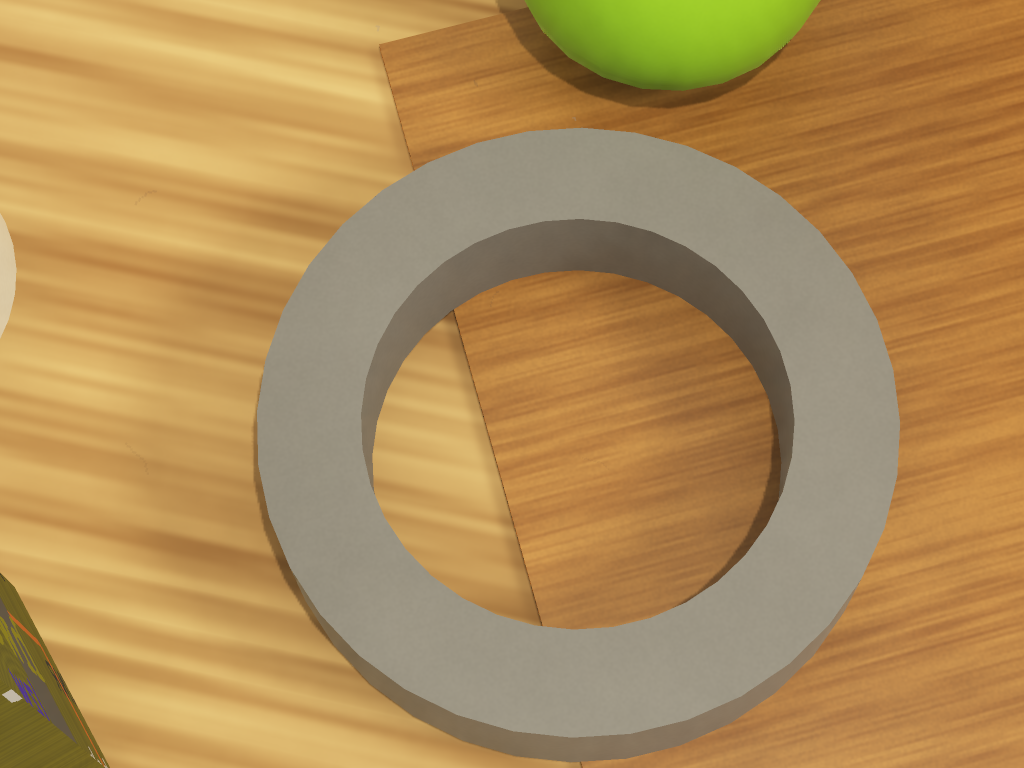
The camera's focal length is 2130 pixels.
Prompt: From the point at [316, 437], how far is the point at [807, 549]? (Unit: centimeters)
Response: 8.7

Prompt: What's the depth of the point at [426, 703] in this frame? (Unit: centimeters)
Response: 36.1

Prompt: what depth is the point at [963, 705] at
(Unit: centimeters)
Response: 38.0

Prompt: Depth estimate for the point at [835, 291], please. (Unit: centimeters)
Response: 38.1

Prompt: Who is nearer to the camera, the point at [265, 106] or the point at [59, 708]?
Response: point at [59, 708]

